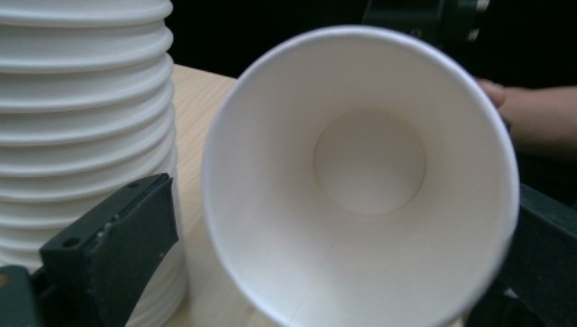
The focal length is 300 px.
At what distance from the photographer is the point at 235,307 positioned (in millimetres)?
206

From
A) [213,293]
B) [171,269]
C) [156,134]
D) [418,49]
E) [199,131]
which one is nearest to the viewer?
[418,49]

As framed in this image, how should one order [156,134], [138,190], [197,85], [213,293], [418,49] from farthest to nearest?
[197,85] → [213,293] → [156,134] → [138,190] → [418,49]

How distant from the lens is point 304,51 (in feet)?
0.26

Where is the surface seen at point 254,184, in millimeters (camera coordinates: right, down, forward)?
(-11, 7, 95)

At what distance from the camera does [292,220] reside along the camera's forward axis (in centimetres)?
10.7

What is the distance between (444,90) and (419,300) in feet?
0.17

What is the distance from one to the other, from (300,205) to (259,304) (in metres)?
0.04

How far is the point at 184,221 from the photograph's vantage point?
262 mm

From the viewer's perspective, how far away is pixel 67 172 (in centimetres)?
10.1

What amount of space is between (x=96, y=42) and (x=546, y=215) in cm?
13.6

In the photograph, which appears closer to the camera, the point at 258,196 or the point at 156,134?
the point at 258,196

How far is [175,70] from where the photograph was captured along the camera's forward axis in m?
0.56

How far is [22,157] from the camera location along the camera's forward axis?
9.6 centimetres

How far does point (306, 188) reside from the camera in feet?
0.42

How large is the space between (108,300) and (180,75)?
531mm

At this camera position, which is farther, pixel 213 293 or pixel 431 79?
pixel 213 293

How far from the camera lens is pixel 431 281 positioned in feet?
0.25

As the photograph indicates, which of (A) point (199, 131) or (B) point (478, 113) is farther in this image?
(A) point (199, 131)

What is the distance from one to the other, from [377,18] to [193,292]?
0.22m

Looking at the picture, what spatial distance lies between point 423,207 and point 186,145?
0.989 ft

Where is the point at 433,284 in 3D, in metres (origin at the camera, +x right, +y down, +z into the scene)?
(0.037, 0.031, 0.075)

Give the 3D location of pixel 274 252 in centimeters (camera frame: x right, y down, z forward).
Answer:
(-0.4, 2.8, 9.2)
